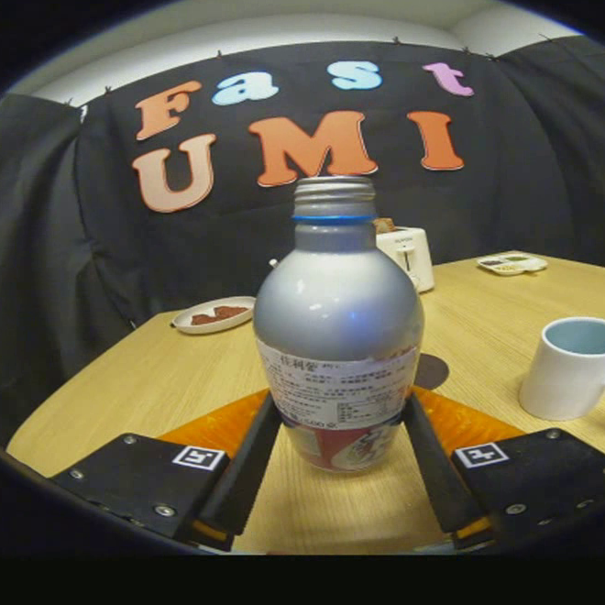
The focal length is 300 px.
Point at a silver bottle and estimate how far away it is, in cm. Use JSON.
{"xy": [339, 312], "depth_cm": 8.9}
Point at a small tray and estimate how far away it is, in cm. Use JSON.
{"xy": [512, 264], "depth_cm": 59.5}
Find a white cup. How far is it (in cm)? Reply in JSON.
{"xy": [577, 368], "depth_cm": 13.6}
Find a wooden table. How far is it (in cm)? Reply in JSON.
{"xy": [150, 385], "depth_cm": 35.4}
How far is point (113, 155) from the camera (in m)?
0.65
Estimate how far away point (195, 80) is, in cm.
60.1
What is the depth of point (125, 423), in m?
0.26
